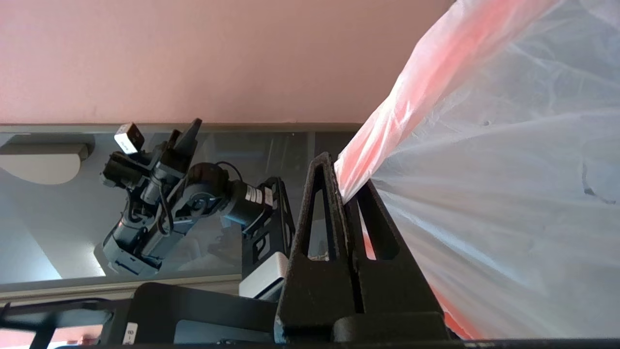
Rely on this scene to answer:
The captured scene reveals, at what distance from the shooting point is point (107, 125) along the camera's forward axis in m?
0.723

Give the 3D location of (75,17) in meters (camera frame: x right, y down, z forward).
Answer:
(-0.452, -0.304, 0.587)

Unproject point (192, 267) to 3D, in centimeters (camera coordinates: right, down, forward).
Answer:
(-41.8, 32.5, 109.1)

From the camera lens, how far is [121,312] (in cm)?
34.6

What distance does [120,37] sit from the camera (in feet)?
2.032

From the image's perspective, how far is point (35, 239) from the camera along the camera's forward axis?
35.32 inches

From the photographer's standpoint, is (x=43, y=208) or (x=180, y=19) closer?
(x=180, y=19)

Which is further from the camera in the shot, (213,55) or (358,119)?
(358,119)

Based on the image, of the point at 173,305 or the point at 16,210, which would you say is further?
the point at 16,210

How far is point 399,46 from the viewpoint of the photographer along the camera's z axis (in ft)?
2.302

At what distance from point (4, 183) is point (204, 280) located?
2.075 feet

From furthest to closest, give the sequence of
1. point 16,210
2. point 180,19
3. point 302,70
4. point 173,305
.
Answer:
point 16,210 > point 302,70 > point 180,19 > point 173,305

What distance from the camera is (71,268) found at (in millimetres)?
977

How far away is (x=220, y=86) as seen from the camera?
0.717 m

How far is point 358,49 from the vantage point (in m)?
0.701

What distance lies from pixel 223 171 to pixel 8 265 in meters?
0.840

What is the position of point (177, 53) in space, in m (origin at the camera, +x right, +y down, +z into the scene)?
(-0.285, -0.261, 0.655)

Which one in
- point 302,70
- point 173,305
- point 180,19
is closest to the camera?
point 173,305

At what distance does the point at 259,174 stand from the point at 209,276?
48.9 centimetres

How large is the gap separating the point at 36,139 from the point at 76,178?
12.3cm

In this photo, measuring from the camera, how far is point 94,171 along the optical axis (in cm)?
78.6

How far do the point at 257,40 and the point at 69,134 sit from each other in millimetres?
509

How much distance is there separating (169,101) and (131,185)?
0.231 m
